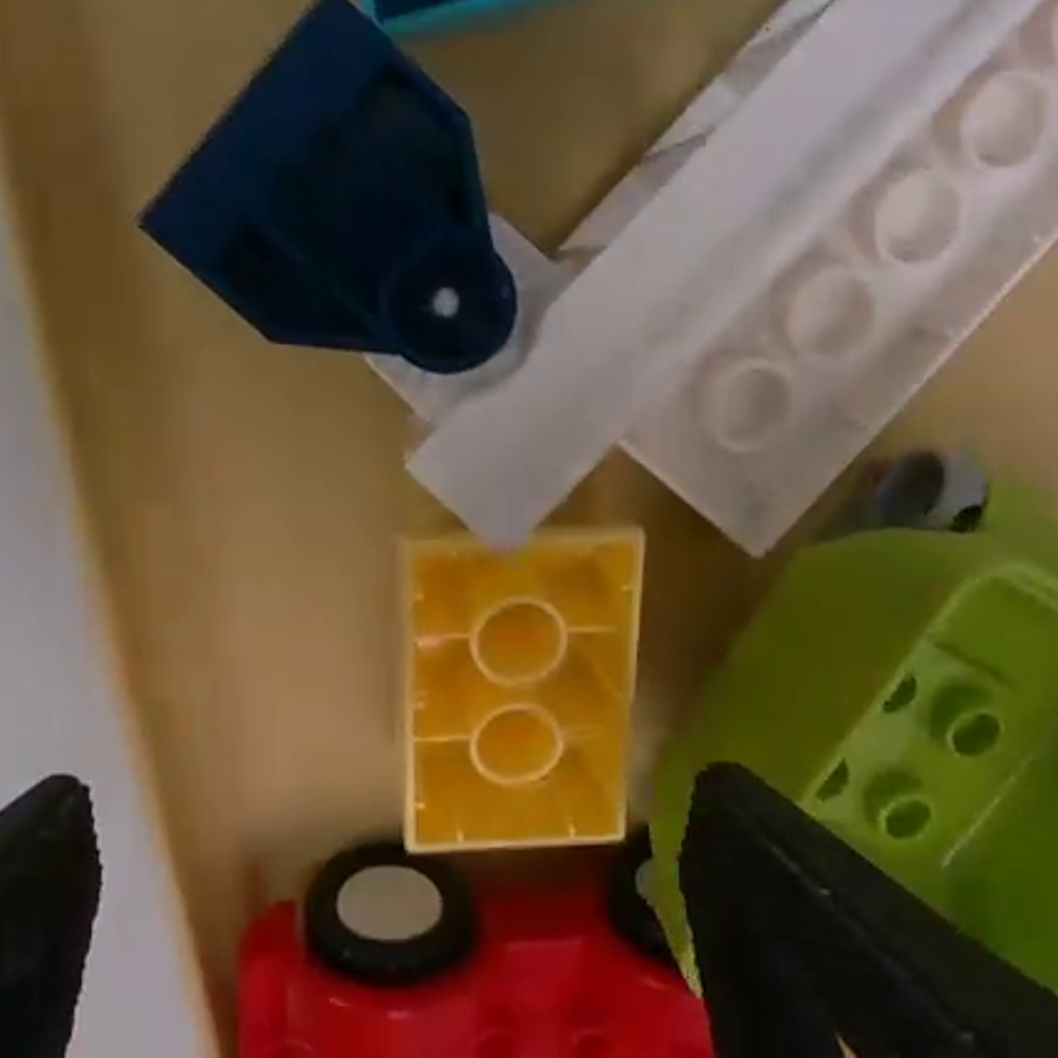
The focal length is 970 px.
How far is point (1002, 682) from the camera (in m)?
0.131
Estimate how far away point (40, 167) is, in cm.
13.4
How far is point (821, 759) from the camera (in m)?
0.117
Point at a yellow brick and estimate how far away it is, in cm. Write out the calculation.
Location: (519, 690)
Endpoints: (406, 691), (633, 688)
Size in pixels = sqrt((633 - 406)^2 + (691 - 688)^2) = 227 px
True size ≈ 3.3 cm
Distance from the camera = focal length * true size / size in pixels = 970 * 3.3 / 227 = 14.1 cm
